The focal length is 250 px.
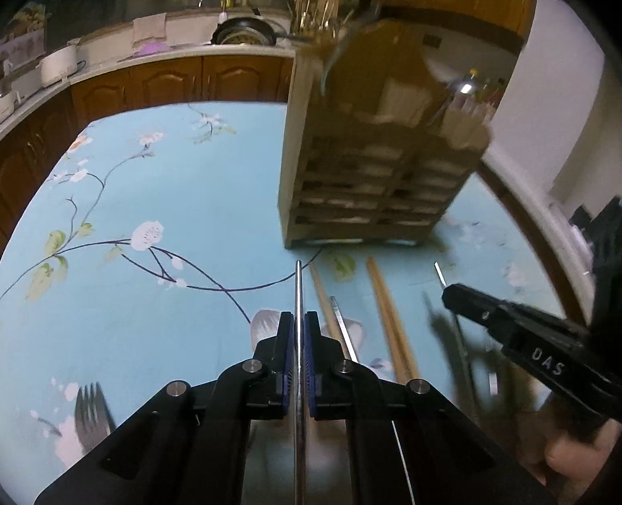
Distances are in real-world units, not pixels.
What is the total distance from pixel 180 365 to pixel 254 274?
0.269 ft

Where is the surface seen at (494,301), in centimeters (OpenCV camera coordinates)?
(11.7, 3.0, 12.2)

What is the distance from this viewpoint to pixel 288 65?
0.870 metres

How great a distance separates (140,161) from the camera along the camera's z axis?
0.750 ft

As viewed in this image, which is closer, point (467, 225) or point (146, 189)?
point (146, 189)

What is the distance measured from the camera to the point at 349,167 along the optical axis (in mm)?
146

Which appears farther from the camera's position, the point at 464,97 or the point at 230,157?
the point at 230,157

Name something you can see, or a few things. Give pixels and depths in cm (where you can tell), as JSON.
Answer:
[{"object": "tablecloth", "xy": [168, 194], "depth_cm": 20.4}, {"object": "metal chopstick", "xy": [298, 282]}, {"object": "wooden utensil rack", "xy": [367, 186], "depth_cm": 16.1}]

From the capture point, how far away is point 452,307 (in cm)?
15.1

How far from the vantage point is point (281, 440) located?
0.109 m

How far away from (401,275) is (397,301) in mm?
27

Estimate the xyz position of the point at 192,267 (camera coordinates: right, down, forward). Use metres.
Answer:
(-0.086, 0.010, 0.165)

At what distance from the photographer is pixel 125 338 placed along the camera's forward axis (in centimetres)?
11.9

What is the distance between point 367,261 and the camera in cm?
20.4

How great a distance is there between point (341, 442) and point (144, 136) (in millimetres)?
407

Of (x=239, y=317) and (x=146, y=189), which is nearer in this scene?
(x=239, y=317)

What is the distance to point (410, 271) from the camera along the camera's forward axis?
0.208 m

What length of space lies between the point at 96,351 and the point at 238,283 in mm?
117
